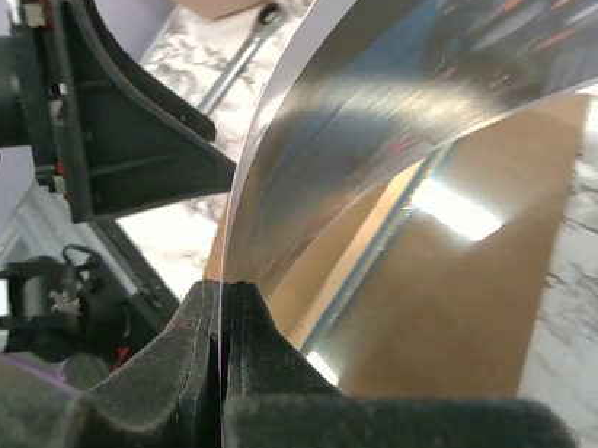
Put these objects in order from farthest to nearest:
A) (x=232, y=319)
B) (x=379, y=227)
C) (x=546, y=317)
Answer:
(x=379, y=227) > (x=546, y=317) > (x=232, y=319)

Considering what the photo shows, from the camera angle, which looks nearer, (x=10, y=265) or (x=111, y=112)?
(x=111, y=112)

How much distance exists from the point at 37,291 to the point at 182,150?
30.7 cm

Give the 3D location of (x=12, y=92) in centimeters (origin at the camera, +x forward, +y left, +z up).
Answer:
(25.4, 13.3, 6.1)

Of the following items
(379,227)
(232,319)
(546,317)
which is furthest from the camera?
(379,227)

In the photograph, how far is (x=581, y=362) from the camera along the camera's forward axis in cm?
39.2

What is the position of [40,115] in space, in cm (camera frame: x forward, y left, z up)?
(25.1, 11.8, 4.9)

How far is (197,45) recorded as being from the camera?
26.45 inches

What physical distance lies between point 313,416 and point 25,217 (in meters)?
0.828

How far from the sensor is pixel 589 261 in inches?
15.96

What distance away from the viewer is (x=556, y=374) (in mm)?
398

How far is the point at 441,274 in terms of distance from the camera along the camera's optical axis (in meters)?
0.451

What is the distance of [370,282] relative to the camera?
479mm

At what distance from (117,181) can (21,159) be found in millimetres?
572

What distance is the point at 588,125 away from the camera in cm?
42.9

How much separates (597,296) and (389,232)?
15.7 centimetres

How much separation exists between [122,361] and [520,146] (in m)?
0.437

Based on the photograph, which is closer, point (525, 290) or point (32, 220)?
point (525, 290)

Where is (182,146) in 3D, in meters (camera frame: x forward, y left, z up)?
(0.272, 0.056, 0.038)

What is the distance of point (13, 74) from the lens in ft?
0.829

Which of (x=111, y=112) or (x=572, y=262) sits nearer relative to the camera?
(x=111, y=112)

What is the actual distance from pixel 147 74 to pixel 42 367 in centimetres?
46.1

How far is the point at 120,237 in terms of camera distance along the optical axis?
0.657 meters
